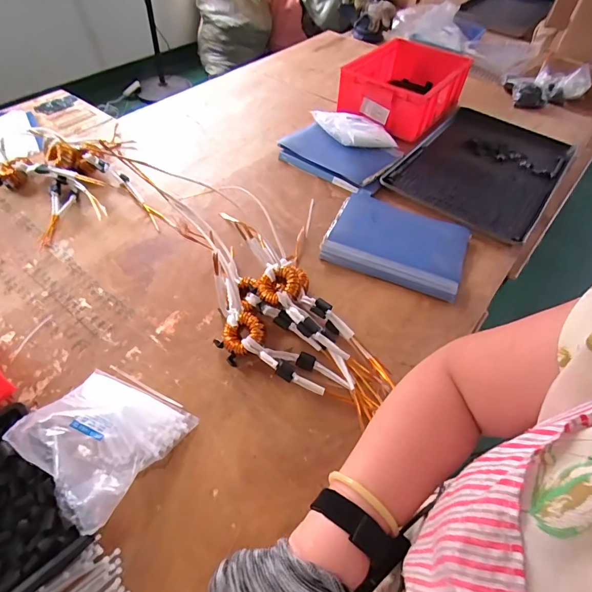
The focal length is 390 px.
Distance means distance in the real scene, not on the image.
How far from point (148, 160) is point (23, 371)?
737mm

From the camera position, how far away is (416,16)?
1654mm

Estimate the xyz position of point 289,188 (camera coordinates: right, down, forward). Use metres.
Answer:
(-0.018, -0.287, 1.049)

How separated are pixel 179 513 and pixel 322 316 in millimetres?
395

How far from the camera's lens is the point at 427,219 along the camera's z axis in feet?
3.24

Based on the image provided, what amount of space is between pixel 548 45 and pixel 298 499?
2.09 metres

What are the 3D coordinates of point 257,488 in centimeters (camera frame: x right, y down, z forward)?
(-5.7, 28.9, 58.9)

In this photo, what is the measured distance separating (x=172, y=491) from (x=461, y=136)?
1229 millimetres

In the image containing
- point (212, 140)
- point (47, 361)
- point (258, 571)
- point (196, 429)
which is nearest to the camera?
point (258, 571)

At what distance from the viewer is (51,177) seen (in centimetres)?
96.8

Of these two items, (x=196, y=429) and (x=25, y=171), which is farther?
(x=25, y=171)

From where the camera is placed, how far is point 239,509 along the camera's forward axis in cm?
57.3

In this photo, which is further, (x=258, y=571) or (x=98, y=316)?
(x=98, y=316)

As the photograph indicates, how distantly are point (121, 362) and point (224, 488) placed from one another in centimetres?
29.9

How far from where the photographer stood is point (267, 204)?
101.1 cm

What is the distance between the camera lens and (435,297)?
0.84 metres

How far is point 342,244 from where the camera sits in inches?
35.80

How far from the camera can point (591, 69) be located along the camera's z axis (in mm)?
1340

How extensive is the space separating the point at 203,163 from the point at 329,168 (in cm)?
34.5

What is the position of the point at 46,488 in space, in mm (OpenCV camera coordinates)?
(-343, 265, 540)

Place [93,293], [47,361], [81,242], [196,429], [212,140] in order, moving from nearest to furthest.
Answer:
[196,429] → [47,361] → [93,293] → [81,242] → [212,140]

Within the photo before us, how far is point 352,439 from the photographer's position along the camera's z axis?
63.5 centimetres
